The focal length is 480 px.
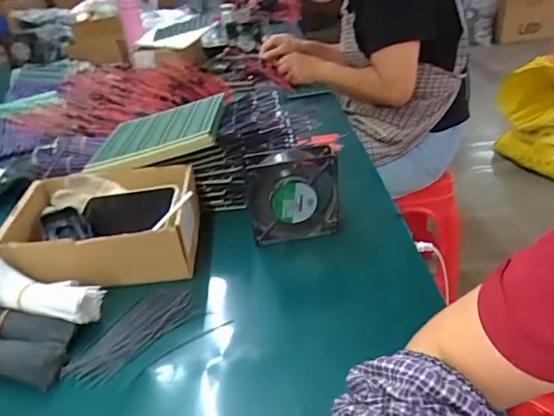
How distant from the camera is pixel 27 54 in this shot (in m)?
2.229

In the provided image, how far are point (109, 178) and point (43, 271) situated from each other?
0.181m

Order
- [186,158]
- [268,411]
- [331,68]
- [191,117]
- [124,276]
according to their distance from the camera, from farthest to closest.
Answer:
1. [331,68]
2. [191,117]
3. [186,158]
4. [124,276]
5. [268,411]

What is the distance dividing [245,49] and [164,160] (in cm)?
115.4

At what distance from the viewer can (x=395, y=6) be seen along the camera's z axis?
1.273 metres

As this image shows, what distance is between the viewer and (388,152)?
1.195 m

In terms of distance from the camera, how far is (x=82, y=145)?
888mm

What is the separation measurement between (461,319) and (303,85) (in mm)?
1024

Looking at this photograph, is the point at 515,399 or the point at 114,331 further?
the point at 114,331

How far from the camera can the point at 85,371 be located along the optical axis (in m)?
0.495

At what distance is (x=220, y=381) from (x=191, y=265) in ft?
0.609

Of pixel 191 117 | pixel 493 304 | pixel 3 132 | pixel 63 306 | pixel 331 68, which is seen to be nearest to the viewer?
pixel 493 304

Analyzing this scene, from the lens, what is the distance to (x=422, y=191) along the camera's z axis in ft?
4.364

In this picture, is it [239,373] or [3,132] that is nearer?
[239,373]

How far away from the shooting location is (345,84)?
1297 millimetres

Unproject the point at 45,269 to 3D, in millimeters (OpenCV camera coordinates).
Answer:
(-277, 74, 578)

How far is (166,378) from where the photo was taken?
0.473 meters

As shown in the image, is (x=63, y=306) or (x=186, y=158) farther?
(x=186, y=158)

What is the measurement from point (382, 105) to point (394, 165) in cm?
15.1

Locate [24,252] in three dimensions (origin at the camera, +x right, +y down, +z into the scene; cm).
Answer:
(-29.4, 5.2, 56.7)

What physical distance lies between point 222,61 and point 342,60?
559 mm

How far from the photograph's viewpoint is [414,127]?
1.173 metres

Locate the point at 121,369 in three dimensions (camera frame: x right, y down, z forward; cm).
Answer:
(-16.1, 16.8, 49.2)
